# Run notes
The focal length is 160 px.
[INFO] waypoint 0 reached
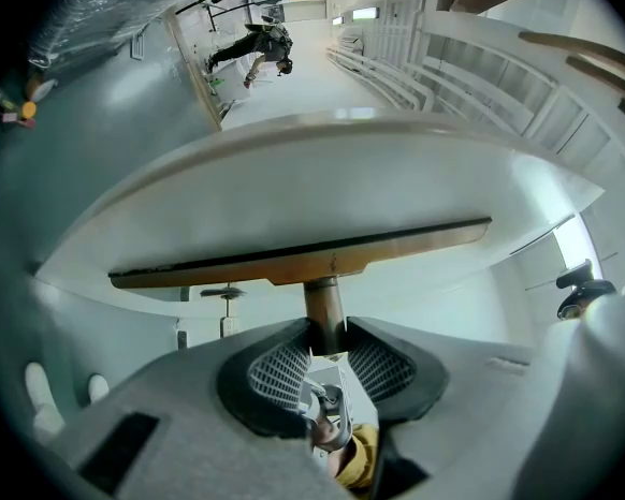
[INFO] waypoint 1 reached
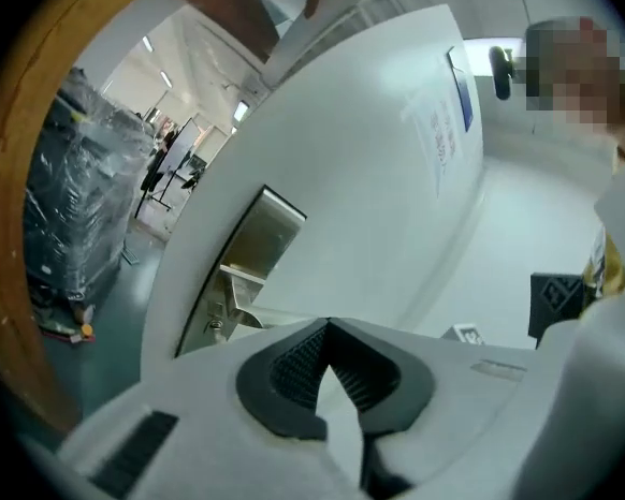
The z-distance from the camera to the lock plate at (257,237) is 18.2 centimeters.
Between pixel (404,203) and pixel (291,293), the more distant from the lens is pixel (404,203).
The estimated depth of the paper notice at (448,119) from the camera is 26.6 centimeters.
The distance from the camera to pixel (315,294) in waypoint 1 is 28.6 centimeters.
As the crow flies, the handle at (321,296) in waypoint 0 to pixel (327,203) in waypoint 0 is 6.2 centimeters.
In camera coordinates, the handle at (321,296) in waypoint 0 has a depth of 10.8 centimeters.
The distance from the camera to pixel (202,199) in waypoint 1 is 14.0 centimeters.
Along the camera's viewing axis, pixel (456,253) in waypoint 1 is 63.6 centimeters out.
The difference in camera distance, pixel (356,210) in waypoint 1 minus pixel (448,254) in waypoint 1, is -41.2 centimeters.
